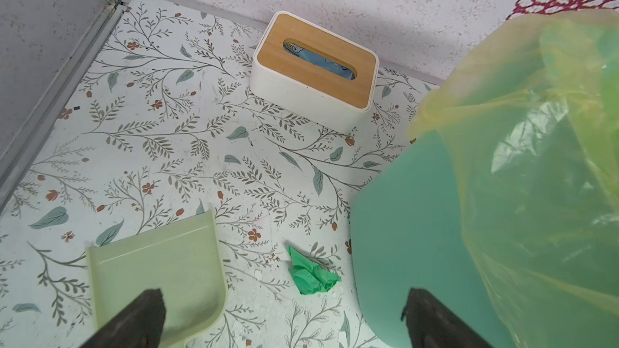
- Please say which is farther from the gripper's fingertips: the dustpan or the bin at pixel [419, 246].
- the dustpan
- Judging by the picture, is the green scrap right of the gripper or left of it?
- right
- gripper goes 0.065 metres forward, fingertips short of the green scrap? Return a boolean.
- true
